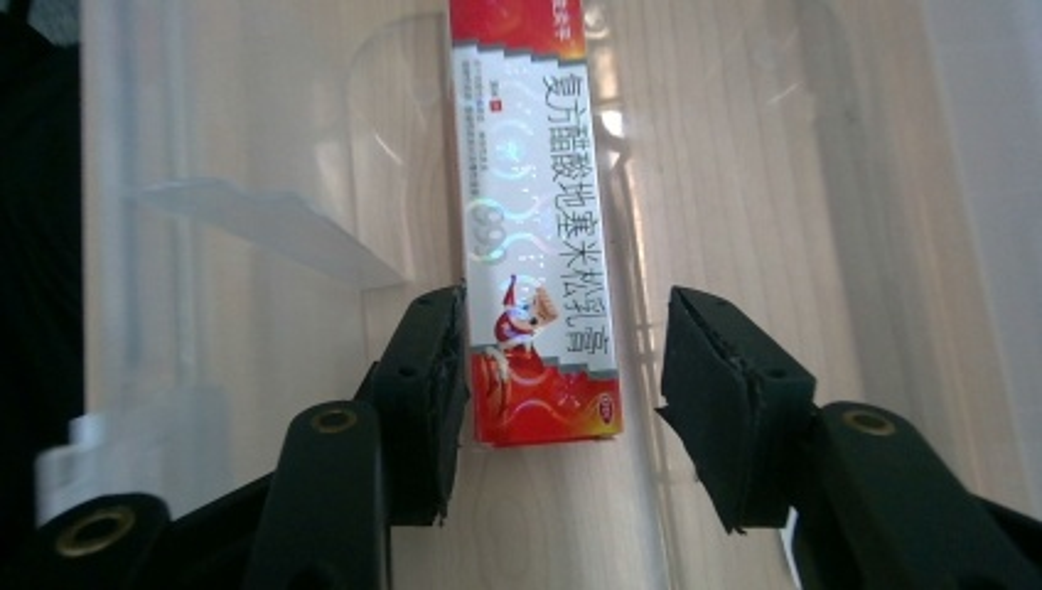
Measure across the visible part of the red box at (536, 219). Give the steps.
True span ≈ 3.8 cm
Edges: (463, 225), (600, 214)
Span in the image = √((600 - 463)² + (225 - 214)²) = 137 px
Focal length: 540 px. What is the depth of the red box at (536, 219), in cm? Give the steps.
Distance = focal length · true span / span in the image = 540 · 3.8 / 137 = 15.0 cm
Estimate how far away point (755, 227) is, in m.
0.179
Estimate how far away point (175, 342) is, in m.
0.173
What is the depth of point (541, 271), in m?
0.147
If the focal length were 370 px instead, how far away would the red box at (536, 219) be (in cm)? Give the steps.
Distance = focal length · true span / span in the image = 370 · 3.8 / 137 = 10.3 cm
